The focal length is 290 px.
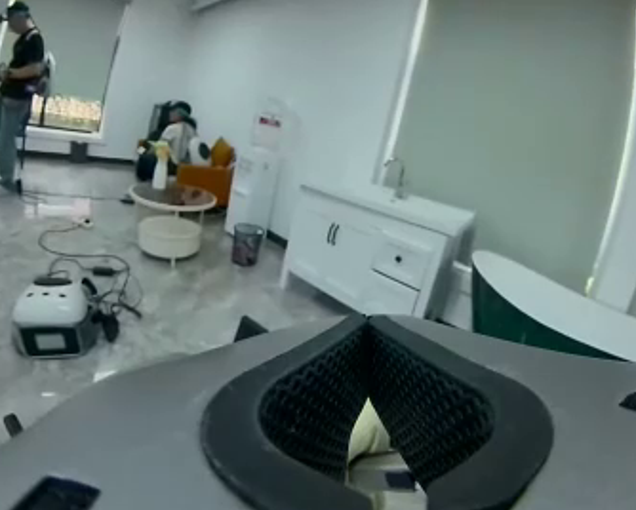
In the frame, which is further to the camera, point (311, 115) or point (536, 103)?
point (311, 115)

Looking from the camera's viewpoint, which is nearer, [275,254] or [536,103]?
[536,103]

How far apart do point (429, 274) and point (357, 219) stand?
47.7cm

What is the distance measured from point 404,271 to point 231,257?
1.365m

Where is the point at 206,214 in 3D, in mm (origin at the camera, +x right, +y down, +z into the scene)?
(-1166, -390, 2952)

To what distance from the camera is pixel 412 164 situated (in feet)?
6.162

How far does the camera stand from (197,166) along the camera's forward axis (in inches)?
99.67

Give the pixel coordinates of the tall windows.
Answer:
(524, 128)

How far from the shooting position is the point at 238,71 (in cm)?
282.9

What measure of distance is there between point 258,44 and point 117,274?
8.600 ft

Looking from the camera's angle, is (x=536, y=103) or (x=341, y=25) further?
(x=341, y=25)

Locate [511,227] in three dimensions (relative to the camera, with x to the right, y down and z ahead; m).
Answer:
(1.185, -0.119, 1.548)

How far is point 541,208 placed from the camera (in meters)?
1.408

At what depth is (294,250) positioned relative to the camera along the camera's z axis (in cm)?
188.0

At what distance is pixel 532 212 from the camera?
144.9cm

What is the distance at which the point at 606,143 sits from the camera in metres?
1.076

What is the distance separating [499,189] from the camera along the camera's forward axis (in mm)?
1542

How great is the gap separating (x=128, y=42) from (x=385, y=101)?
4087 mm
